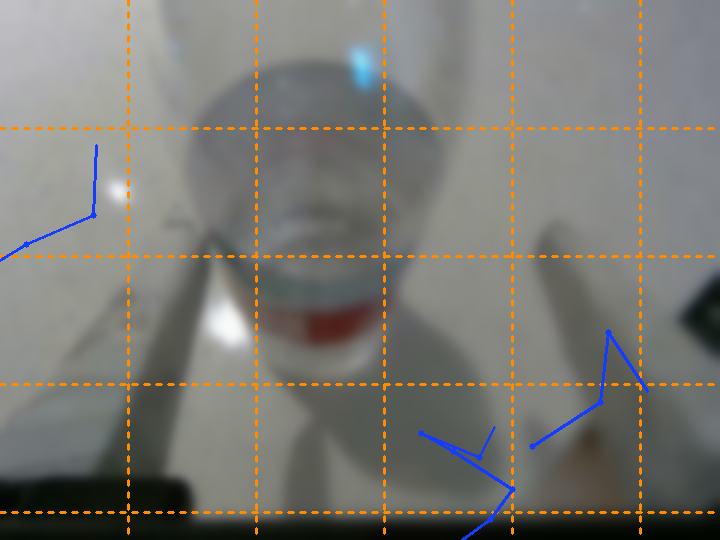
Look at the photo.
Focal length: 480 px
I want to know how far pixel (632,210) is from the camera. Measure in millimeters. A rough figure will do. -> Approximately 243 millimetres
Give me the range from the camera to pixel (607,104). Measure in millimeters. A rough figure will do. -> Approximately 265 millimetres
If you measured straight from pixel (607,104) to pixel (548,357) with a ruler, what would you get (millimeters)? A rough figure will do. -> Approximately 147 millimetres
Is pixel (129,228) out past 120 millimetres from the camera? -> Yes
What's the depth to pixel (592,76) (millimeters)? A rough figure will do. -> Approximately 271 millimetres
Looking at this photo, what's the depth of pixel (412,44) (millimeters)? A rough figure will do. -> Approximately 269 millimetres
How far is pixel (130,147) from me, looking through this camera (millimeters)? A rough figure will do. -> Approximately 231 millimetres
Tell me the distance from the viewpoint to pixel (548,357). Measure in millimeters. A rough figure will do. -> Approximately 210 millimetres
